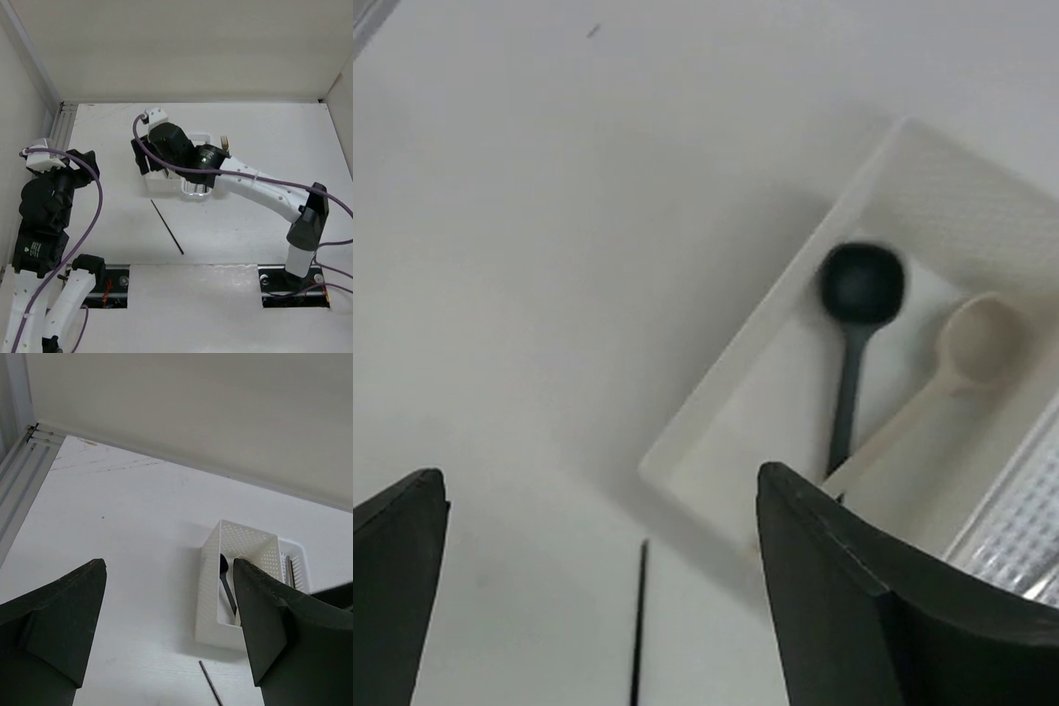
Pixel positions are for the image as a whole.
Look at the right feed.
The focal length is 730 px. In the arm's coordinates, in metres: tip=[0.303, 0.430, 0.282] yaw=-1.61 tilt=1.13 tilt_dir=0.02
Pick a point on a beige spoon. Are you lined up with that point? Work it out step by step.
Beige spoon: pixel (956, 361)
Spot straight below the gripper: (681, 541)
Error right in the image ≈ 0.150 m
Error up in the image ≈ 0.089 m
Image right, in the arm's axes = (cos(yaw), sin(yaw)) = (cos(-1.61), sin(-1.61)) = (-0.039, -0.999)
Image up, in the arm's axes = (-sin(yaw), cos(yaw)) = (0.999, -0.039)
Move = error right × image right + error up × image up = 0.150 × (-0.039, -0.999) + 0.089 × (0.999, -0.039) = (0.083, -0.153) m
New position = tip + move = (0.303, 0.430) + (0.083, -0.153) = (0.386, 0.277) m
Distance to move = √(0.083² + (-0.153)²) = 0.174 m
Lined up (within 0.02 m)? 0.174 ≥ 0.02, so no
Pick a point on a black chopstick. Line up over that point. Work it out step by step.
Black chopstick: pixel (635, 681)
Spot straight below the gripper: (681, 541)
Error right in the image ≈ -0.027 m
Error up in the image ≈ -0.072 m
Image right, in the arm's axes = (cos(yaw), sin(yaw)) = (cos(-1.61), sin(-1.61)) = (-0.039, -0.999)
Image up, in the arm's axes = (-sin(yaw), cos(yaw)) = (0.999, -0.039)
Move = error right × image right + error up × image up = -0.027 × (-0.039, -0.999) + (-0.072) × (0.999, -0.039) = (-0.071, 0.030) m
New position = tip + move = (0.303, 0.430) + (-0.071, 0.030) = (0.232, 0.460) m
Distance to move = √((-0.071)² + 0.030²) = 0.077 m
Already lined up (within 0.02 m)? 0.077 ≥ 0.02, so no
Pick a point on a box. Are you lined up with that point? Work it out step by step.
Box: pixel (772, 392)
Spot straight below the gripper: (681, 541)
Error right in the image ≈ 0.052 m
Error up in the image ≈ 0.077 m
Image right, in the arm's axes = (cos(yaw), sin(yaw)) = (cos(-1.61), sin(-1.61)) = (-0.039, -0.999)
Image up, in the arm's axes = (-sin(yaw), cos(yaw)) = (0.999, -0.039)
Move = error right × image right + error up × image up = 0.052 × (-0.039, -0.999) + 0.077 × (0.999, -0.039) = (0.075, -0.055) m
New position = tip + move = (0.303, 0.430) + (0.075, -0.055) = (0.378, 0.375) m
Distance to move = √(0.075² + (-0.055)²) = 0.093 m
Lined up (within 0.02 m)? 0.093 ≥ 0.02, so no
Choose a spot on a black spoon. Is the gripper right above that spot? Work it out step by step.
Black spoon: pixel (854, 309)
Spot straight below the gripper: (681, 541)
Error right in the image ≈ 0.095 m
Error up in the image ≈ 0.113 m
Image right, in the arm's axes = (cos(yaw), sin(yaw)) = (cos(-1.61), sin(-1.61)) = (-0.039, -0.999)
Image up, in the arm's axes = (-sin(yaw), cos(yaw)) = (0.999, -0.039)
Move = error right × image right + error up × image up = 0.095 × (-0.039, -0.999) + 0.113 × (0.999, -0.039) = (0.109, -0.099) m
New position = tip + move = (0.303, 0.430) + (0.109, -0.099) = (0.412, 0.331) m
Distance to move = √(0.109² + (-0.099)²) = 0.147 m
Lined up (within 0.02 m)? 0.147 ≥ 0.02, so no
